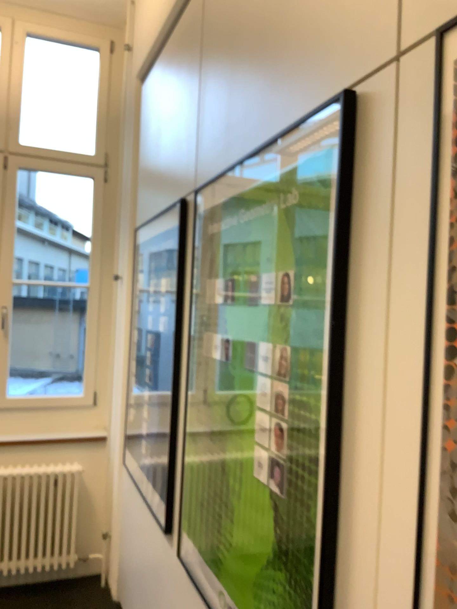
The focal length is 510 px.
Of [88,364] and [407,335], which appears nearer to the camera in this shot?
[407,335]

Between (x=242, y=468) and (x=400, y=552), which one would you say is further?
(x=242, y=468)

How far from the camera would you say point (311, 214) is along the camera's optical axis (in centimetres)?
107

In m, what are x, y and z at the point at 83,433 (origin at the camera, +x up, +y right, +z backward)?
(-0.86, -0.92, -3.28)

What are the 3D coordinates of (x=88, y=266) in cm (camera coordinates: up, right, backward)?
(22, -97, -357)

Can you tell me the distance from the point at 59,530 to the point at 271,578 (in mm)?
2376

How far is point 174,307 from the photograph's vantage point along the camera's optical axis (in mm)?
1971

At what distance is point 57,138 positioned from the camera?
492cm

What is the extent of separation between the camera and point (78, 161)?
3465 millimetres

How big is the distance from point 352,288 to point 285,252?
25cm

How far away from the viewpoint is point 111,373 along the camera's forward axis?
298 centimetres

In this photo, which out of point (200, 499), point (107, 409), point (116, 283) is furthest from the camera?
point (107, 409)

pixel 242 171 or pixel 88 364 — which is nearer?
pixel 242 171

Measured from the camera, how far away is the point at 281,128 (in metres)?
1.25

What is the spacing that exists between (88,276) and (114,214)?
580 mm

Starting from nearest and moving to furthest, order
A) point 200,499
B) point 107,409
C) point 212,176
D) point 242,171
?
point 242,171 → point 200,499 → point 212,176 → point 107,409

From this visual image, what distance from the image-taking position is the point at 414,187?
0.83m

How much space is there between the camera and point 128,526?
8.78 ft

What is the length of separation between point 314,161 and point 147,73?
1810mm

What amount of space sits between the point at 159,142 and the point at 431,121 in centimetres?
178

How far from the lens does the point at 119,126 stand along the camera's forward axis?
126 inches

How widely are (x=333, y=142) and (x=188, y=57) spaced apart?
1326 millimetres

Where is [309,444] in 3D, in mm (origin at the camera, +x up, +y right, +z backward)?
(-297, 165, -1041)
